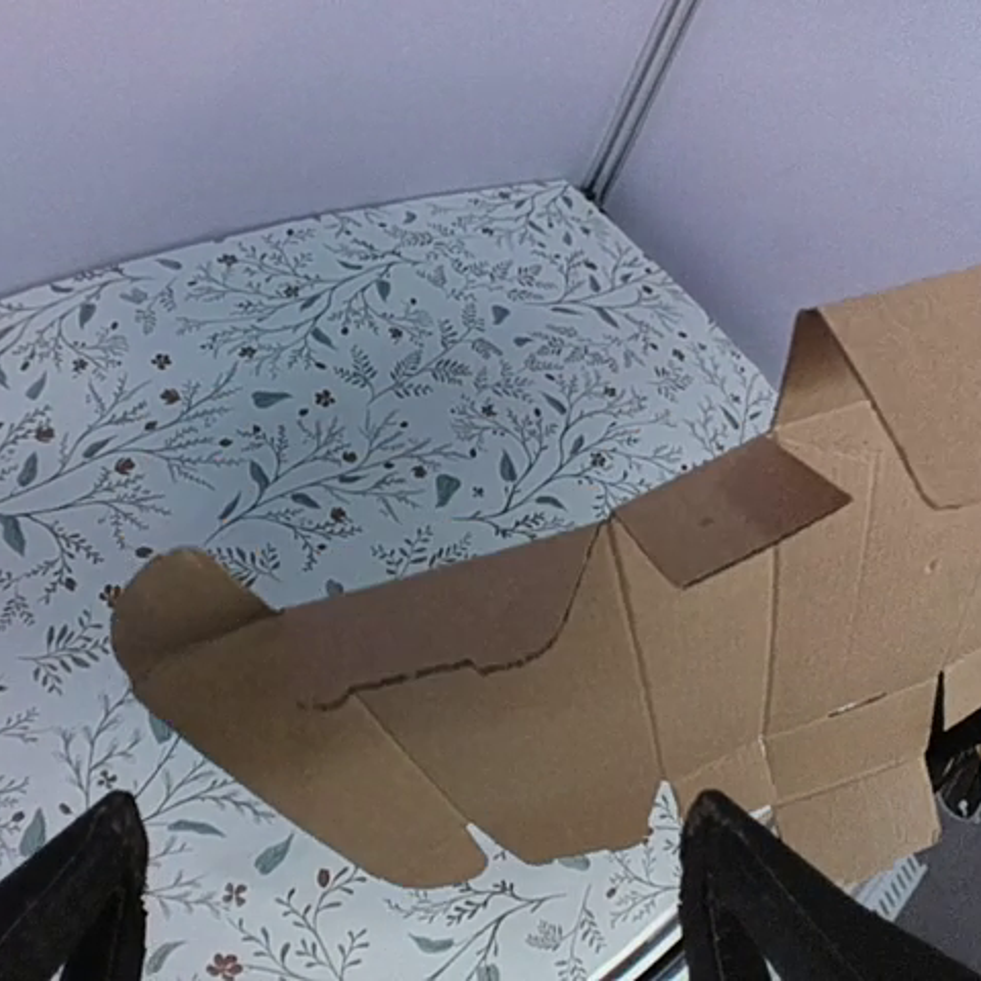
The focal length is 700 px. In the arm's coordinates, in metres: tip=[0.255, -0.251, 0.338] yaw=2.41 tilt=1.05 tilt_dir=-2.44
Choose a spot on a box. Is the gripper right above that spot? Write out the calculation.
Box: pixel (753, 634)
Spot straight below the gripper: (283, 882)
Gap right in the image ≈ 0.135 m
Gap up in the image ≈ 0.070 m
Image right, in the arm's axes = (cos(yaw), sin(yaw)) = (cos(2.41), sin(2.41)) = (-0.744, 0.668)
Image up, in the arm's axes = (-sin(yaw), cos(yaw)) = (-0.668, -0.744)
Move = gap right * image right + gap up * image up = 0.135 * (-0.744, 0.668) + 0.070 * (-0.668, -0.744) = (-0.147, 0.038) m
Goal = tip + move = (0.255, -0.251) + (-0.147, 0.038) = (0.108, -0.213) m
Distance to move = sqrt((-0.147)^2 + 0.038^2) = 0.152 m
Lined up (within 0.02 m)? 0.152 >= 0.02, so no
